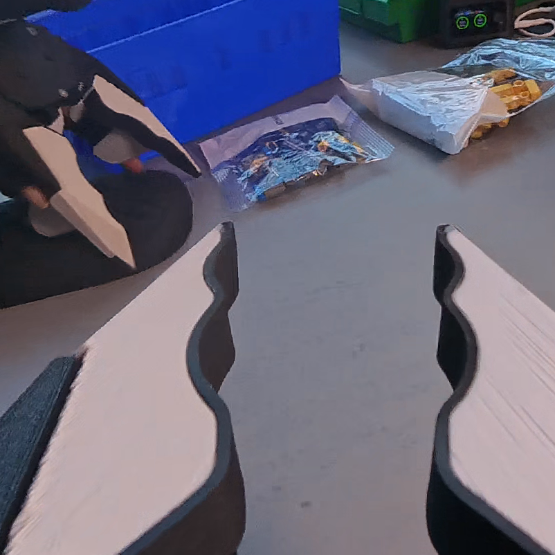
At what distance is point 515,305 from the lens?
9.9 cm

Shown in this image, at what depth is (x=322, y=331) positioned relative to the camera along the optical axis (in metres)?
0.300

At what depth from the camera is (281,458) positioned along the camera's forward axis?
9.66 inches

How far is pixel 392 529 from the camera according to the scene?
208 millimetres

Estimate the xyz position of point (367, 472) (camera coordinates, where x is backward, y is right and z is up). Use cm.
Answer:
(-22.9, 4.0, -8.2)

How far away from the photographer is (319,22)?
54.3 cm

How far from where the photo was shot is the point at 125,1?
63.9 cm

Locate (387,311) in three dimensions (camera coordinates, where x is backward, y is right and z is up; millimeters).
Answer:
(-301, 64, -19)

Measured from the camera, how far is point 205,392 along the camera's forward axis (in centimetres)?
8.7

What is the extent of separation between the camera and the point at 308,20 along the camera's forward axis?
0.534m

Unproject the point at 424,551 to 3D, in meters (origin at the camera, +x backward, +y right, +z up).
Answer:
(-0.198, 0.056, -0.101)

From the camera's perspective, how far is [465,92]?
1.372 ft
